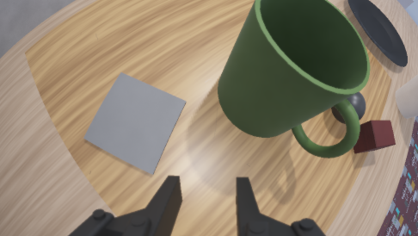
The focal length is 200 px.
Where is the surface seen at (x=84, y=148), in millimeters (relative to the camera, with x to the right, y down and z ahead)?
(-112, 27, 158)

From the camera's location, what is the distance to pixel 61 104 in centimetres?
16.6

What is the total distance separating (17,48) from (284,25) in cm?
32.1

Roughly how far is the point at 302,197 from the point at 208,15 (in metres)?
0.229

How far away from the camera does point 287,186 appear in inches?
6.96

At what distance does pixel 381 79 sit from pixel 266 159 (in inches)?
10.79

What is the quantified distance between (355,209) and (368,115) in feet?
0.440

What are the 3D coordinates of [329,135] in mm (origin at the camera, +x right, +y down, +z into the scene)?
(136, 20, 202)

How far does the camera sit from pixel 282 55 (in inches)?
3.62

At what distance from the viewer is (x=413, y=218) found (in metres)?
0.941

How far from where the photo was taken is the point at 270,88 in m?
0.114

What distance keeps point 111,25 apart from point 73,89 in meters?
0.086

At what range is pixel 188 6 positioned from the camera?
226 mm

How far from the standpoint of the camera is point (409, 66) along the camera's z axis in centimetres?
30.9

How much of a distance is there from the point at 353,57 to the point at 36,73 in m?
0.308

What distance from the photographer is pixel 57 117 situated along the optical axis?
16.1 centimetres

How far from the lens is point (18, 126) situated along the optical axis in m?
0.150

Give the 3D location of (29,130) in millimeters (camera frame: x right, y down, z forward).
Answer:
(-183, 13, 152)
